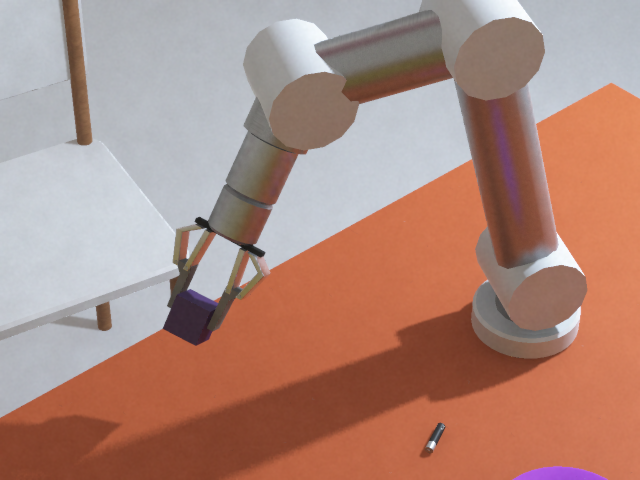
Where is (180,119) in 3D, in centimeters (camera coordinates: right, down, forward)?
(-32.7, -28.2, 387.8)

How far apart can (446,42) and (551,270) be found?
1.198ft

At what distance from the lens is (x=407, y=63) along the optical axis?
1.82m

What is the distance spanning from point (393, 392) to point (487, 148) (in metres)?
0.34

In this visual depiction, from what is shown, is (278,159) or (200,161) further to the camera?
(200,161)

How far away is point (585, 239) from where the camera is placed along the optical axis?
227.9cm

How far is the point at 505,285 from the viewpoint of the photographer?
203.9 cm

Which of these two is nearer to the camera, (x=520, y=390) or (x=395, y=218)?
(x=520, y=390)

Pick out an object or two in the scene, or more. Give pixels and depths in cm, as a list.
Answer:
- cube (190,317): 194.5 cm

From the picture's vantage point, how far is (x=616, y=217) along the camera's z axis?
2316mm

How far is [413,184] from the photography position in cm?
368.8

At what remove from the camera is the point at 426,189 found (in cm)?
236.4

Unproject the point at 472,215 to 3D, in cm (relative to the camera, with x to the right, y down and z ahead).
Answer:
(21.4, -3.4, 231.9)

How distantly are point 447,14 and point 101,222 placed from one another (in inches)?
46.78

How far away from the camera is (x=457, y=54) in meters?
1.77

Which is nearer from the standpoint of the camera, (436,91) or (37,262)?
(37,262)

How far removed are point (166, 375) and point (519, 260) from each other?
18.17 inches

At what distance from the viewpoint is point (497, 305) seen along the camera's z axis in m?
2.11
